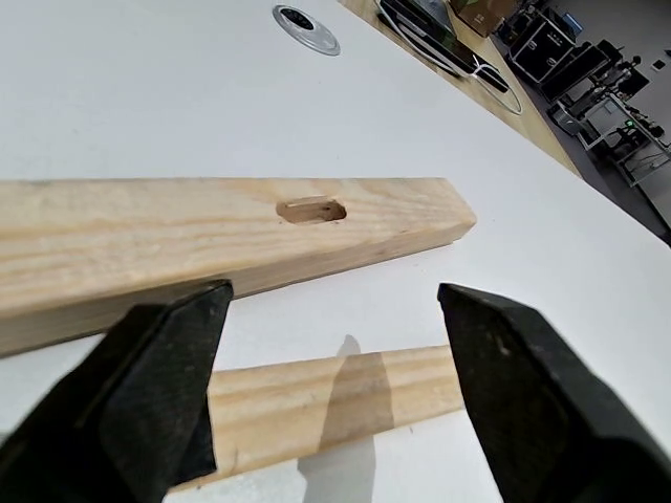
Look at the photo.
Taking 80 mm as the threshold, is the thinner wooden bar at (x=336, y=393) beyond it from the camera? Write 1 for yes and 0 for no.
1
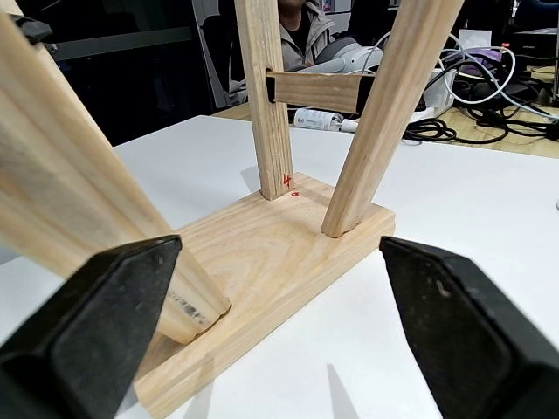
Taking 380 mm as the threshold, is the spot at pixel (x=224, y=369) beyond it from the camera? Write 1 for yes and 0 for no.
0
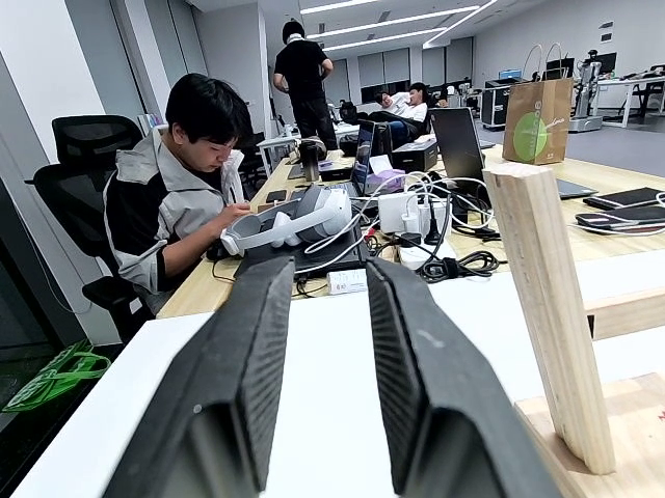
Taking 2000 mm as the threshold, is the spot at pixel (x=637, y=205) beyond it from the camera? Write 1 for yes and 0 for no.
0
